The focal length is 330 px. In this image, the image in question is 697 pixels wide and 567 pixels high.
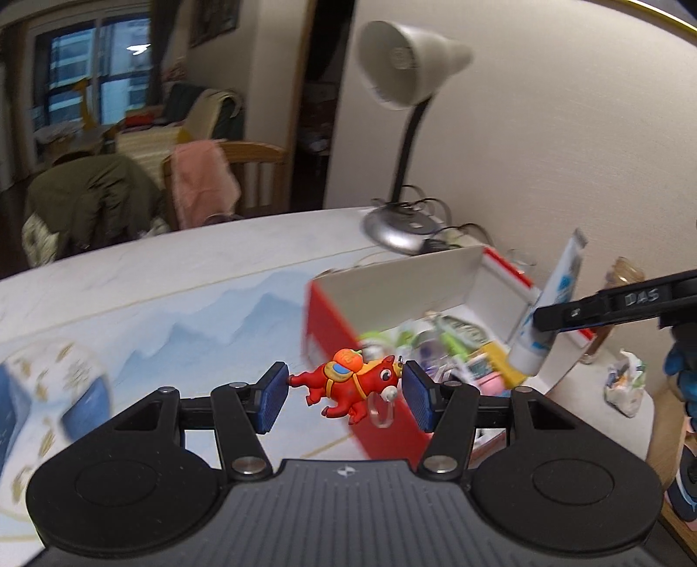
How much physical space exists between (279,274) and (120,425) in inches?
17.29

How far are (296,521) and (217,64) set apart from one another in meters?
3.05

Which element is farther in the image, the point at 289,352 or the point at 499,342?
the point at 499,342

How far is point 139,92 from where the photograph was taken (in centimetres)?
322.5

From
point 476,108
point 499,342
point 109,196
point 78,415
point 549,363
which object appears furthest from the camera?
point 109,196

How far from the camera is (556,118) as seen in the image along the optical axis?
1.662 feet

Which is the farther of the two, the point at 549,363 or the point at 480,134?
the point at 480,134

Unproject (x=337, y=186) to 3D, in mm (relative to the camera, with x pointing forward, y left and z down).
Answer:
(1211, 29, -402)

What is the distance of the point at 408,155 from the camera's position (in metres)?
0.61

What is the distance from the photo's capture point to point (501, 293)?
435 mm

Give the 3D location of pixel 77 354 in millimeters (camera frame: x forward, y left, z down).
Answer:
(304, 339, 81)

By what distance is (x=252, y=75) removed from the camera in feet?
5.38

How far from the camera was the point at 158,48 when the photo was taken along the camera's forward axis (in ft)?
9.72

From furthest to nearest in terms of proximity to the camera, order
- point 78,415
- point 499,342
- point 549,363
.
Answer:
point 499,342
point 549,363
point 78,415

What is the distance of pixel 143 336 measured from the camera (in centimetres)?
35.6

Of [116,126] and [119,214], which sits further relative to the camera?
[116,126]

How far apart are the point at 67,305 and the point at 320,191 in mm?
2728

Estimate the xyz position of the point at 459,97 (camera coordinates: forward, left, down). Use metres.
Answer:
(0.685, -0.289, -0.488)

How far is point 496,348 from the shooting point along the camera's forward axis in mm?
385

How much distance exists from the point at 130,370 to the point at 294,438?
0.21 metres

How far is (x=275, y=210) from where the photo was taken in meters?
1.23

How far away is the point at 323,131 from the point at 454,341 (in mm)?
3491

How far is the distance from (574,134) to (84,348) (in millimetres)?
910
